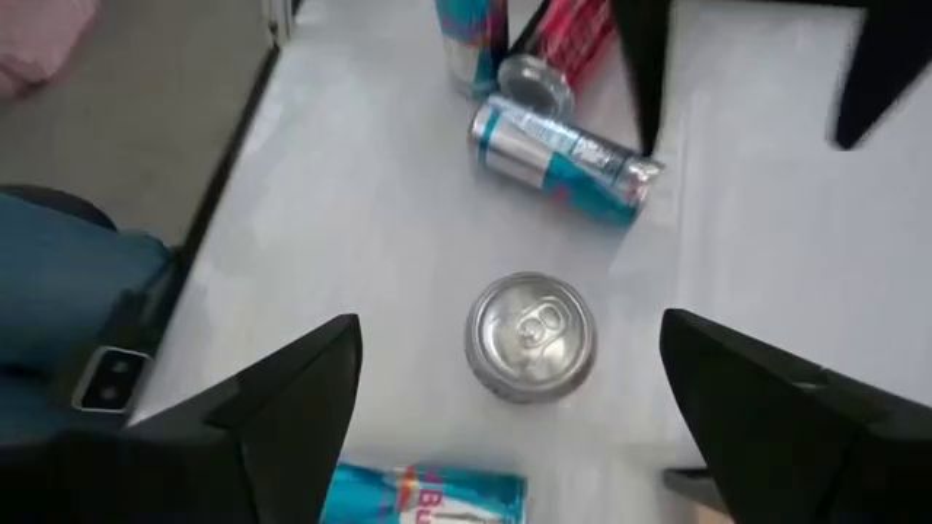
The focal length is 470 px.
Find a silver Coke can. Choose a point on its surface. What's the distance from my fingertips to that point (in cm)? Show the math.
Where the fingertips would meet: pixel (508, 342), depth: about 10.9 cm
Silver Coke can: pixel (532, 322), depth: about 22.4 cm
Ahead = object depth - fingertip depth = 22.4 - 10.9 = 11.5 cm
Right of the fingertips: about 2.2 cm
Down from the fingertips: about 1.0 cm
Straight-line distance = sqrt(ahead^2 + right^2 + down^2) = sqrt(11.5^2 + 2.2^2 + 1.0^2) = 11.8 cm
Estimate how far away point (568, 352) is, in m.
0.218
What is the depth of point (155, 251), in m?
0.398
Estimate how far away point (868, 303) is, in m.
0.321
